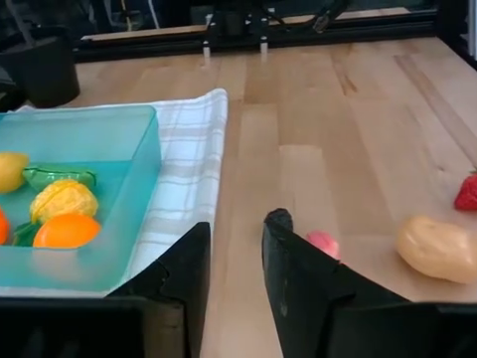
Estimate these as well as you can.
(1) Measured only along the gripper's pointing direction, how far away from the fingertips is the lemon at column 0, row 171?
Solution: 22.5 cm
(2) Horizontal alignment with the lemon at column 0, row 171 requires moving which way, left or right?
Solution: Left
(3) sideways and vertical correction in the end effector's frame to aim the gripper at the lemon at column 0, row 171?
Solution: Left: 23.2 cm / down: 4.9 cm
